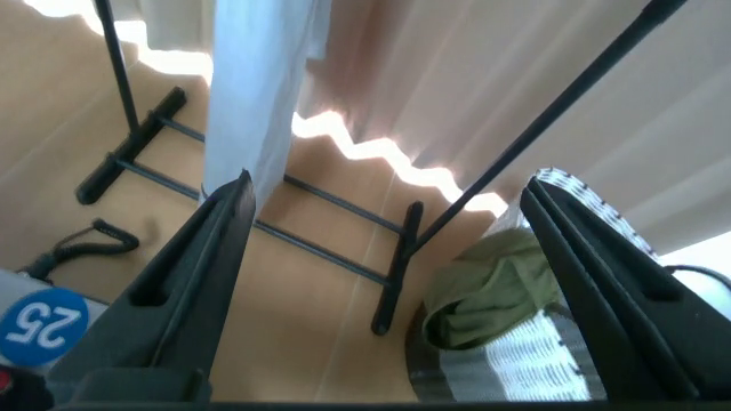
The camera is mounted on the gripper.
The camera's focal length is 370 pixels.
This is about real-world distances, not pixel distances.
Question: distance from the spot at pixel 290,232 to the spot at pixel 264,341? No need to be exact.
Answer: Somewhere around 26 centimeters.

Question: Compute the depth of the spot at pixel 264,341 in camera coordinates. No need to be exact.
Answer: I'd estimate 79 centimeters.

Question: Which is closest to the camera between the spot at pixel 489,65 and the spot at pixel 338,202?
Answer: That's the spot at pixel 489,65.

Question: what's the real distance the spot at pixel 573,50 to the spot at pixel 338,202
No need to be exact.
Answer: Roughly 62 centimeters in a straight line.

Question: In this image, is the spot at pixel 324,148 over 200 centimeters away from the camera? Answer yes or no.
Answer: No.

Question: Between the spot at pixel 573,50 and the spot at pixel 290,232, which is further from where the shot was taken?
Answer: My answer is the spot at pixel 290,232.

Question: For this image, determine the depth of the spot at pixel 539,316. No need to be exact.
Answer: Maybe 48 centimeters.

